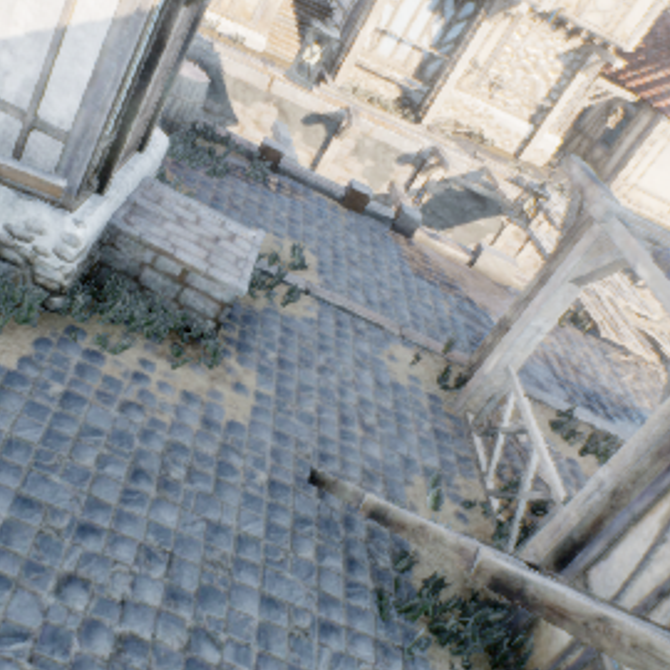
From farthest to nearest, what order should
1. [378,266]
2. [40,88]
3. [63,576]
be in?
1. [378,266]
2. [40,88]
3. [63,576]

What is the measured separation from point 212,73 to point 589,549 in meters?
14.9

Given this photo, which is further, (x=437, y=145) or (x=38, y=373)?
(x=437, y=145)

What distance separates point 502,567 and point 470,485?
4682mm

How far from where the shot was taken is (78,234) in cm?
704

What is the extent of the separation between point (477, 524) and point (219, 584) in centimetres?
332

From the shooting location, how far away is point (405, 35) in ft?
68.5

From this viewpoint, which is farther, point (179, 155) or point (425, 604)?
point (179, 155)

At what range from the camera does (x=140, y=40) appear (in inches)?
249

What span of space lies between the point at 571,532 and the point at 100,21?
227 inches

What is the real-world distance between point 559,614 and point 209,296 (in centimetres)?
527

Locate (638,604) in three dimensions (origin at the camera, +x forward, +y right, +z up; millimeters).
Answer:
(6026, 2060, -1856)

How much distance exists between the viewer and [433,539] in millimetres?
5042

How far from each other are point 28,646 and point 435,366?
6.95 metres

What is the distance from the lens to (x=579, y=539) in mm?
6867

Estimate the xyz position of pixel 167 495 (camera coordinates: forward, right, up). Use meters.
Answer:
(6.46, -1.40, -1.30)

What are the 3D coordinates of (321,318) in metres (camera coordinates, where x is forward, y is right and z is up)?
(10.23, -0.23, 0.22)

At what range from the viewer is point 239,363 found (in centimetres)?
848

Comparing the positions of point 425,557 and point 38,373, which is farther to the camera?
point 425,557

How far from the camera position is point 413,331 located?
36.7ft

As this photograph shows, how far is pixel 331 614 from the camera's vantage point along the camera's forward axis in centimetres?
644

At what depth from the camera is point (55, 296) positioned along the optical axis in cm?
734

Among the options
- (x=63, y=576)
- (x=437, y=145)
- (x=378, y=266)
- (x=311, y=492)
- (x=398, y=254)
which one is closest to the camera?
(x=63, y=576)
